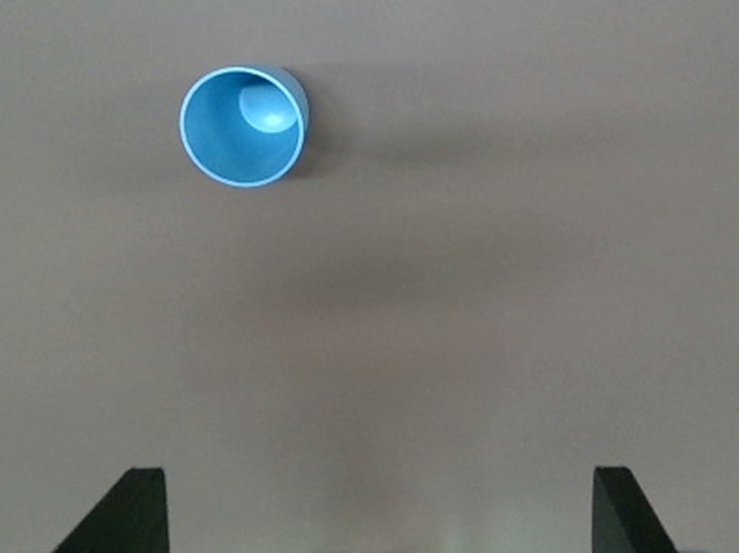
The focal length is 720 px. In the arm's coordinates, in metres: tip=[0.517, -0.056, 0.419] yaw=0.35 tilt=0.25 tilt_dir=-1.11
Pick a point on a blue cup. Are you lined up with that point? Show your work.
Blue cup: pixel (242, 121)
Spot straight below the gripper: (399, 111)
Offset right in the picture ≈ -0.120 m
Offset up in the picture ≈ -0.003 m
Picture right, in the arm's axes = (cos(yaw), sin(yaw)) = (cos(0.35), sin(0.35)) = (0.939, 0.343)
Picture up, in the arm's axes = (-sin(yaw), cos(yaw)) = (-0.343, 0.939)
Move = offset right × picture right + offset up × picture up = -0.120 × (0.939, 0.343) + (-0.003) × (-0.343, 0.939) = (-0.112, -0.044) m
New position = tip + move = (0.517, -0.056) + (-0.112, -0.044) = (0.405, -0.100) m
Length of the move = √((-0.112)² + (-0.044)²) = 0.120 m
Lined up (within 0.02 m)? 0.120 ≥ 0.02, so no
